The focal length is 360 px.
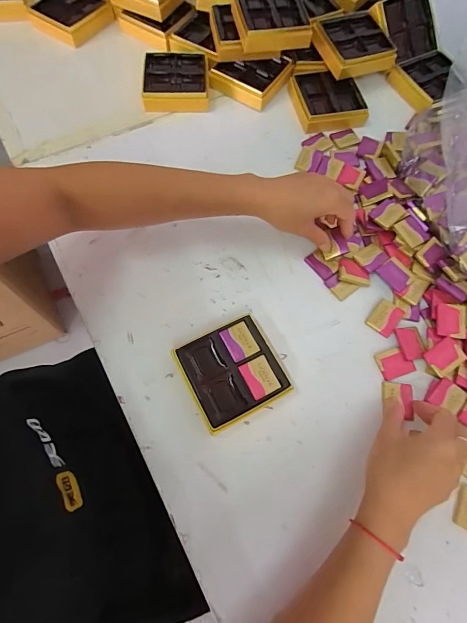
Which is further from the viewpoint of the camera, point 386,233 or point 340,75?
point 340,75

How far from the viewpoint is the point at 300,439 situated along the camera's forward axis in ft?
1.272

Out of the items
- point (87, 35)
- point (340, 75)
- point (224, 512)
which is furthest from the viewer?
point (87, 35)

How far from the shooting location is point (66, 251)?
45.4cm

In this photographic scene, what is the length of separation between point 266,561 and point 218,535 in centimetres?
5.0

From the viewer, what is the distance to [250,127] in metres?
0.559

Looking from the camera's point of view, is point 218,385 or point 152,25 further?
point 152,25

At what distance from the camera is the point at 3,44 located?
2.062 feet

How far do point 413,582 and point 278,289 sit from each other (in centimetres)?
32.4

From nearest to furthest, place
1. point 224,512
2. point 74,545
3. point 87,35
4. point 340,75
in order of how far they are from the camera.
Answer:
point 224,512, point 74,545, point 340,75, point 87,35

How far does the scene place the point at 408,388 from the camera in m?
0.404

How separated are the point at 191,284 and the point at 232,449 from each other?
199mm

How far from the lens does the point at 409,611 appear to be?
330mm

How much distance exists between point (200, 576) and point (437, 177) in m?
0.545

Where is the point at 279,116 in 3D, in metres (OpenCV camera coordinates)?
(0.071, -0.303, 0.557)

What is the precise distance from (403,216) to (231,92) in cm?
33.8

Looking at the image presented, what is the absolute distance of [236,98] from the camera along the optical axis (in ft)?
1.899

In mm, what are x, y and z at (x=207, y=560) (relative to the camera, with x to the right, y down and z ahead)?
(-24, 234, 336)

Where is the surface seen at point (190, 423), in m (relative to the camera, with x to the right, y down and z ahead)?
(-0.046, 0.120, 0.384)

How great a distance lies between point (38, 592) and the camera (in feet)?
1.298

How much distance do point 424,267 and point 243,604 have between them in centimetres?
41.3

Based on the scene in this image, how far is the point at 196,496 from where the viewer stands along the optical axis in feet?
1.177

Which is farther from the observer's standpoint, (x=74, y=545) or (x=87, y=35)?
(x=87, y=35)
